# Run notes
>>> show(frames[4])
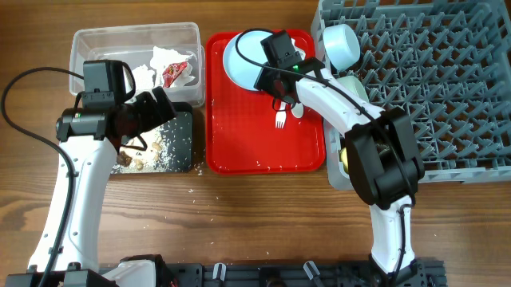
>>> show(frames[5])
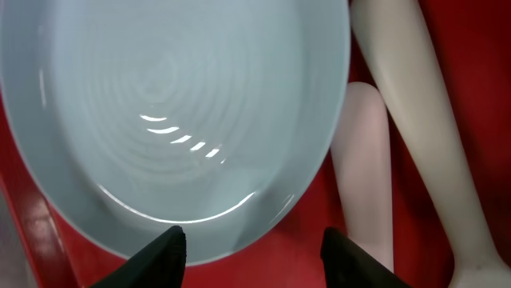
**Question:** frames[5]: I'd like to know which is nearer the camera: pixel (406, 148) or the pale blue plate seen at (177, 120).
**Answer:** Pixel (406, 148).

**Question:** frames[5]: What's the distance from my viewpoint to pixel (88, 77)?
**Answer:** Approx. 5.9 inches.

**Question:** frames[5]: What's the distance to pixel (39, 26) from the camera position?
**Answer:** Approx. 5.9 inches.

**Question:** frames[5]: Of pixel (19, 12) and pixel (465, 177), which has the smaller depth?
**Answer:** Pixel (465, 177).

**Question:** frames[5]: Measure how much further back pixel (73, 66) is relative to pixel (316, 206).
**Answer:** Approx. 1.5 inches.

